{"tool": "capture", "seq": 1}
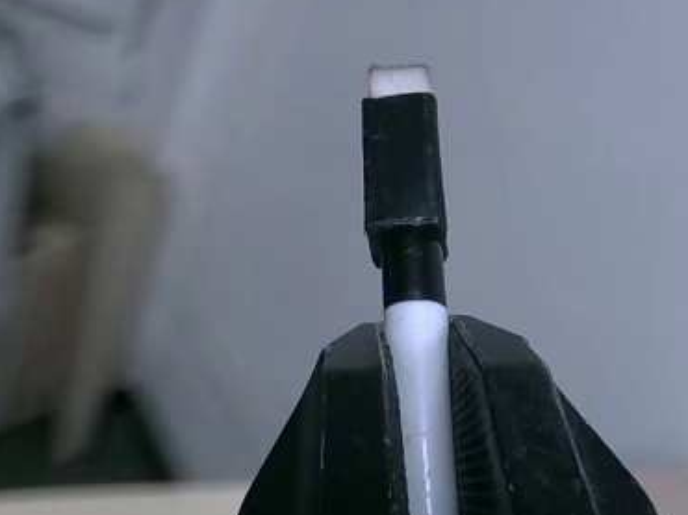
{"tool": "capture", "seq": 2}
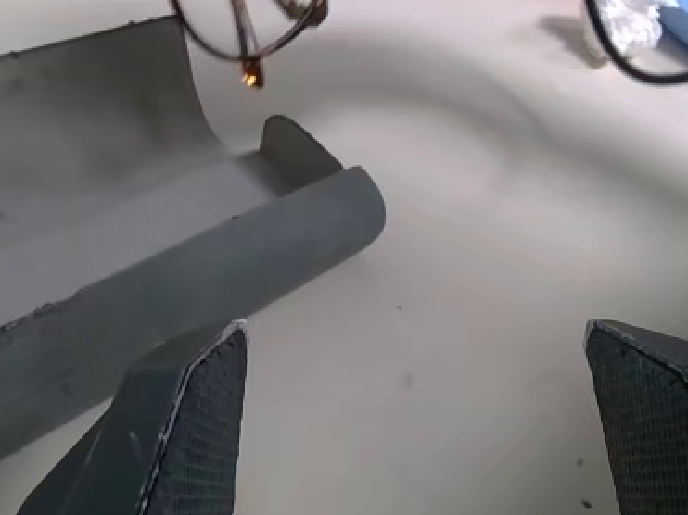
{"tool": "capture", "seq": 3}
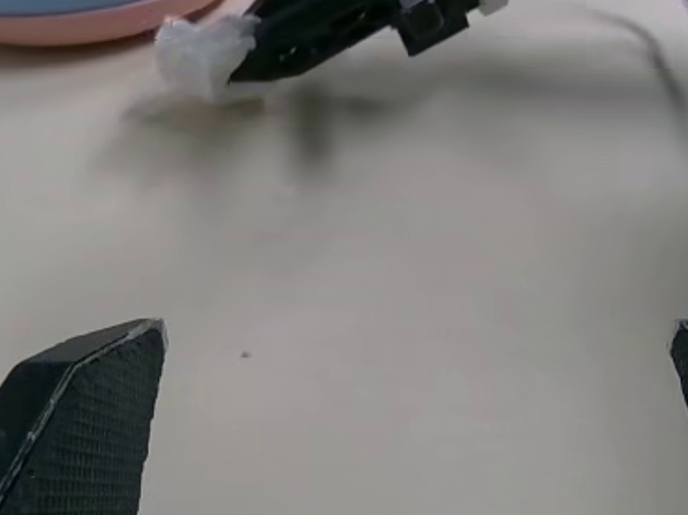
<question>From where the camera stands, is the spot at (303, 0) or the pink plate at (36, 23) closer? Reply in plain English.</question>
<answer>When the spot at (303, 0) and the pink plate at (36, 23) are compared by distance to the camera, the closer is the spot at (303, 0).</answer>
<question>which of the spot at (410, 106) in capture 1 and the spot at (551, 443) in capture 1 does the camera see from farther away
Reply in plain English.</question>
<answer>Ranking the spot at (410, 106) in capture 1 and the spot at (551, 443) in capture 1 by depth, the farther comes out as the spot at (410, 106) in capture 1.</answer>
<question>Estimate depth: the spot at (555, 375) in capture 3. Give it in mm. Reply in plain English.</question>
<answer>From where the picture was taken, the spot at (555, 375) in capture 3 is about 210 millimeters away.</answer>
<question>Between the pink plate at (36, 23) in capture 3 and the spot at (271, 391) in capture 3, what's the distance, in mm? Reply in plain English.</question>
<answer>The pink plate at (36, 23) in capture 3 and the spot at (271, 391) in capture 3 sit about 237 millimeters from each other.</answer>
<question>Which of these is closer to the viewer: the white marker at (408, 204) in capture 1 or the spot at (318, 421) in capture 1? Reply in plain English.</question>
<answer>Checking the white marker at (408, 204) in capture 1 against the spot at (318, 421) in capture 1, the one with less depth is the spot at (318, 421) in capture 1.</answer>
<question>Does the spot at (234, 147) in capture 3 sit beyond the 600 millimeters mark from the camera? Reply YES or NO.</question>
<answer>NO</answer>
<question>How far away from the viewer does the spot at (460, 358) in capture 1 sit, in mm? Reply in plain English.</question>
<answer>Measured from the camera, the spot at (460, 358) in capture 1 is 88 millimeters away.</answer>
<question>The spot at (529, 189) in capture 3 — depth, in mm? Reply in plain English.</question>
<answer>Measured from the camera, the spot at (529, 189) in capture 3 is 276 millimeters away.</answer>
